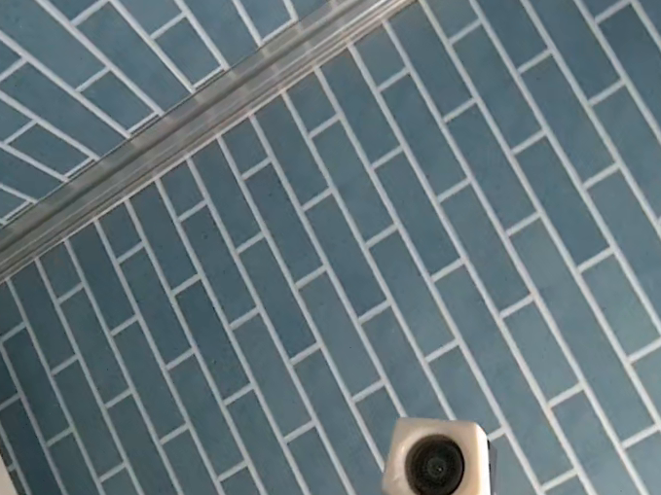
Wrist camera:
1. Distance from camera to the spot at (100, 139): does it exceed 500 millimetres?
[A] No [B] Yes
B
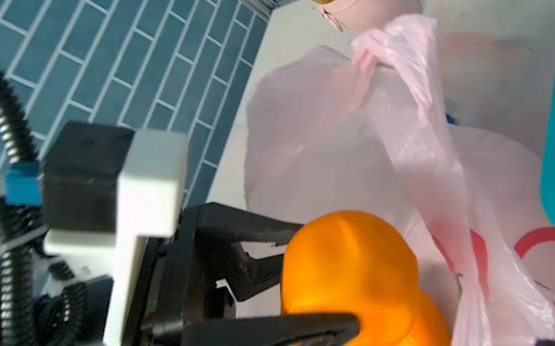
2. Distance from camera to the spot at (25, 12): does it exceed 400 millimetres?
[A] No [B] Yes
B
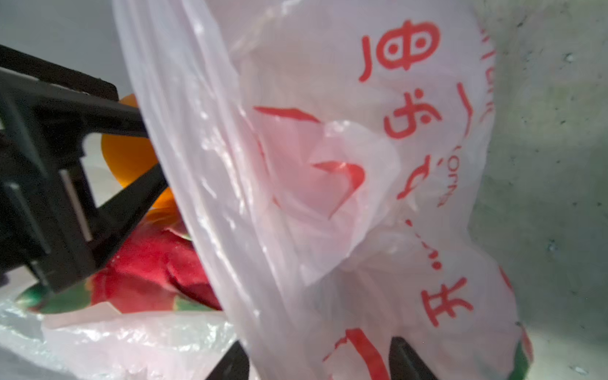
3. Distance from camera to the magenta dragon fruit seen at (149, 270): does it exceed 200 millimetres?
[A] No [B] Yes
A
